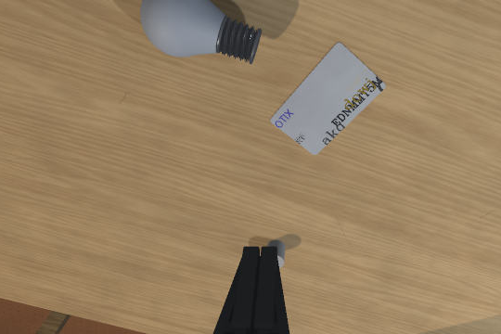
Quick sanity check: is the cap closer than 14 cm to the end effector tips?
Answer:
nope
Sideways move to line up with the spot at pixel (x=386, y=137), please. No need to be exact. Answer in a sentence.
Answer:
That's 9 cm right.
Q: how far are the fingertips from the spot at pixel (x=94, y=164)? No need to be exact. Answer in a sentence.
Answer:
It's 27 cm.
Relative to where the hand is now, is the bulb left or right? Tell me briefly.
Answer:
From what I can see, left.
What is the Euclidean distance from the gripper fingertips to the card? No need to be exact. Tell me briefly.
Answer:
Looks like 19 cm.
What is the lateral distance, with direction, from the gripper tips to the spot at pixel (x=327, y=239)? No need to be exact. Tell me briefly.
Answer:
For the spot at pixel (x=327, y=239): 5 cm right.
